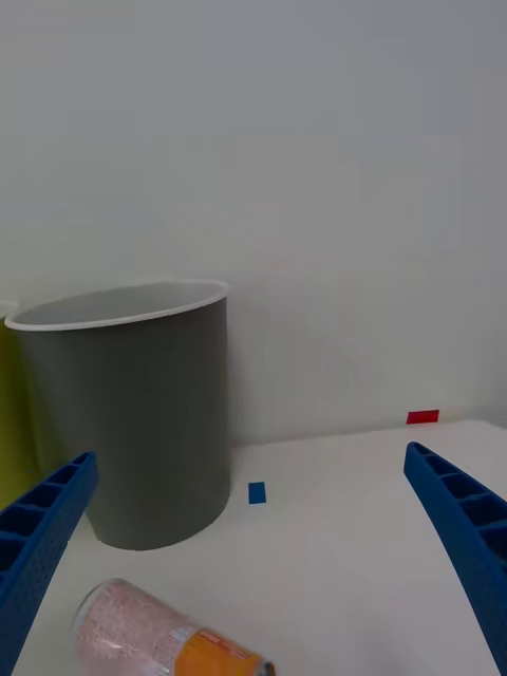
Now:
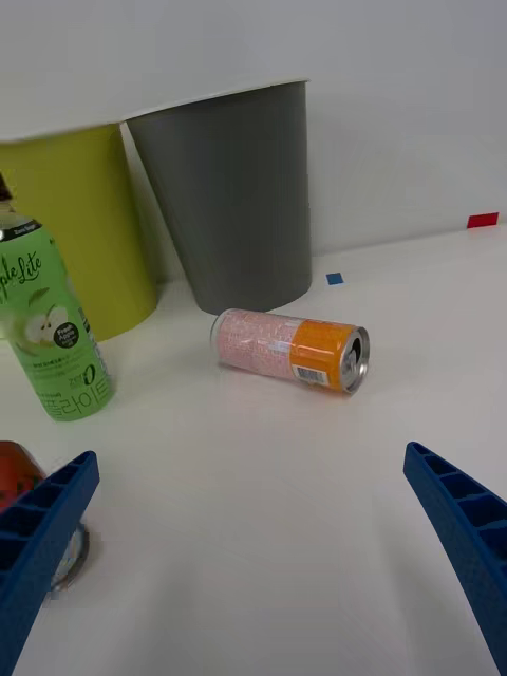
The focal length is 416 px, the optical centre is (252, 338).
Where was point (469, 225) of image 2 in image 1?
[409, 421]
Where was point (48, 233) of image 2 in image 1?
out of view
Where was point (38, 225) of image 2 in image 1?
out of view
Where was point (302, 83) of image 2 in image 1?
[221, 301]
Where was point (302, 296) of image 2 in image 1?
[218, 518]
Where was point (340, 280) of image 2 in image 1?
[263, 496]
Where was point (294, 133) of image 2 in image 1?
[207, 352]
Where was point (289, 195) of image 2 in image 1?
[201, 416]
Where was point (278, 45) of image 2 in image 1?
[206, 242]
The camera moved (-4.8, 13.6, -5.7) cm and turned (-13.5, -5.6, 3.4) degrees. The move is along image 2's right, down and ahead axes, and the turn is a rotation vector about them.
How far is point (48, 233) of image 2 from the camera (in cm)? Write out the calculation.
Same point in image 1: out of view, so can't triangulate
Depth ≈ 32.1 cm
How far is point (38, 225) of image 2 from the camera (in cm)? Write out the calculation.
Same point in image 1: out of view, so can't triangulate
Depth ≈ 31.7 cm
